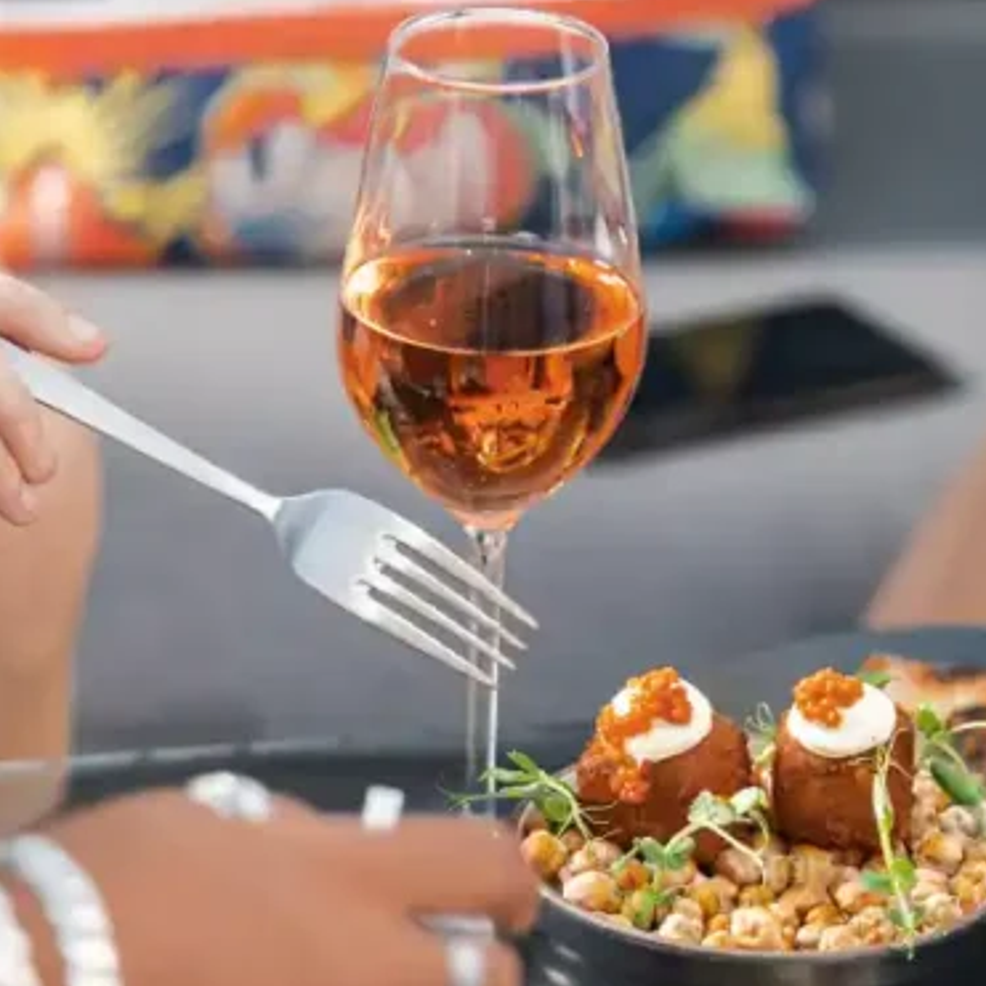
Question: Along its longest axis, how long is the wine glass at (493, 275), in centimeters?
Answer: 20.6 cm.

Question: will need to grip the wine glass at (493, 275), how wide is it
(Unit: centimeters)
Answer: 7.8 cm.

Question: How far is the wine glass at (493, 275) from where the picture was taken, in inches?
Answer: 55.9 in.

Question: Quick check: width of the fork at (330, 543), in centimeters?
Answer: 2.7 cm.

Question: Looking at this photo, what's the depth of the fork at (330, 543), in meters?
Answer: 1.417 m.

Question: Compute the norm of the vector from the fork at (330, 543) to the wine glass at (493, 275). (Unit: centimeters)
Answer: 8.4 cm.

